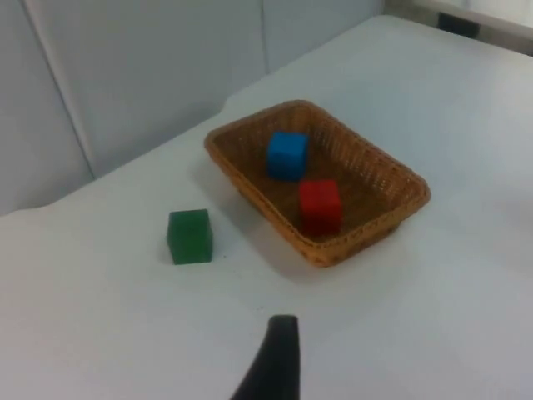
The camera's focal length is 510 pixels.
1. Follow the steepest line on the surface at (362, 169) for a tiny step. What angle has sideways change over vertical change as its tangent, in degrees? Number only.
17
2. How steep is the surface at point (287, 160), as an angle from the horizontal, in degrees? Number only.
89
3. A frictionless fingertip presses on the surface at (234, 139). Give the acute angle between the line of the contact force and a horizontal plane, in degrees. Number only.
14
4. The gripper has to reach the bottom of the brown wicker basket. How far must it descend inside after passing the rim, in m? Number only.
0.055
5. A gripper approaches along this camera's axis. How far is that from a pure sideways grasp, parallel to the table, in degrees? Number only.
41
